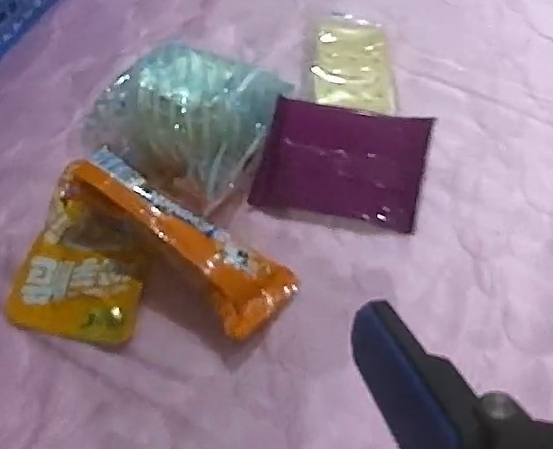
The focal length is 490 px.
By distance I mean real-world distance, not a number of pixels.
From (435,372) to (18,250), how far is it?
189 mm

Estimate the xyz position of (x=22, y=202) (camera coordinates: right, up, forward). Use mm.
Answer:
(-123, 9, 216)

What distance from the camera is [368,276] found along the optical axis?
206 mm

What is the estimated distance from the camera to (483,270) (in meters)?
0.208

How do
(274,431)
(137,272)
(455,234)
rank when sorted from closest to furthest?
(274,431) < (137,272) < (455,234)

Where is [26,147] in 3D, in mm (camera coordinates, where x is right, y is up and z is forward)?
(-131, 39, 232)

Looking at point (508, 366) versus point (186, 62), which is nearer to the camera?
point (508, 366)

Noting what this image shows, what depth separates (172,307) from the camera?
0.195 meters

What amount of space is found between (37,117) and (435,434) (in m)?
0.248

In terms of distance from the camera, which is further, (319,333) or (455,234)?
(455,234)

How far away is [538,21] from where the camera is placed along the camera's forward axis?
297mm

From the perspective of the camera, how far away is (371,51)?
10.01 inches

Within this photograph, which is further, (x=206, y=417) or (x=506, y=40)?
(x=506, y=40)

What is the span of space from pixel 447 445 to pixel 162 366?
132 mm

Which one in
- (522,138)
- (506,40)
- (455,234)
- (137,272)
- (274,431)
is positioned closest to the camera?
(274,431)

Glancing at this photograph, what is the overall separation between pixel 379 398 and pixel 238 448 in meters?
0.087

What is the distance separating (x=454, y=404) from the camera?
8.1 centimetres

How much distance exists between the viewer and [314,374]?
0.607 feet

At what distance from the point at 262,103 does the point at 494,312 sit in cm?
13.8

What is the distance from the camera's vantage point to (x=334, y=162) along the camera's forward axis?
21.2cm

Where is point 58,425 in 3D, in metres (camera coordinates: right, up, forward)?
(-0.081, -0.082, 0.168)

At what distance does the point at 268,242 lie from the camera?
0.212 meters

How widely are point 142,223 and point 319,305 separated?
7.9 centimetres
